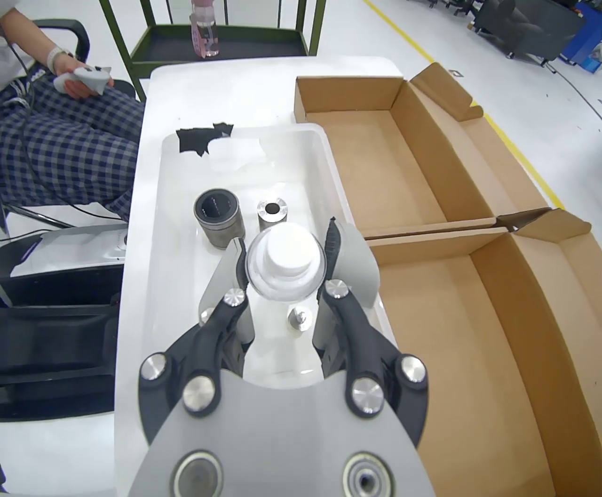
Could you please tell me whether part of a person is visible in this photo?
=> Yes, part of a seated person is visible at the left.
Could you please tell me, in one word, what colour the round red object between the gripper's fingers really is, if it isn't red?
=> White
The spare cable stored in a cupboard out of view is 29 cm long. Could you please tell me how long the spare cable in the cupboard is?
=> The spare cable is 29 cm long.
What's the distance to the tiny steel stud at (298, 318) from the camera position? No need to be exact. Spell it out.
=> two hundred forty-three millimetres
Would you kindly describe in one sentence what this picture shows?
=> A two-fingered gripper is at a round white object over a white tray holding a few metal parts, with open cardboard boxes to the right and a seated person to the left.
